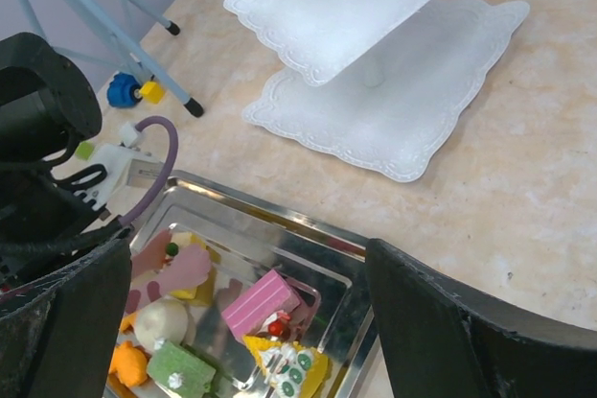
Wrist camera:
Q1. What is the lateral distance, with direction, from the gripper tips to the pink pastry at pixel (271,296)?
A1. Right 1.6 centimetres

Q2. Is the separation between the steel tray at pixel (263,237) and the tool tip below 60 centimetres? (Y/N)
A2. Y

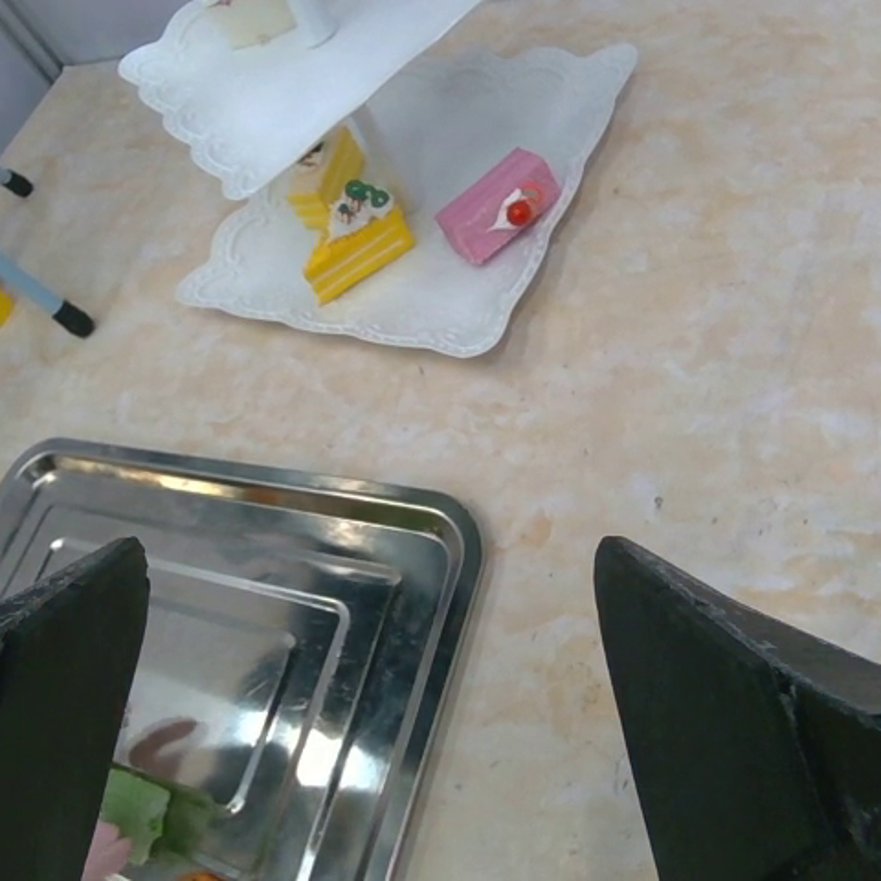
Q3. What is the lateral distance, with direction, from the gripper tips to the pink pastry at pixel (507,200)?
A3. Right 7.0 centimetres

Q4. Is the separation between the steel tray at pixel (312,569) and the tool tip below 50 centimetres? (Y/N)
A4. Y

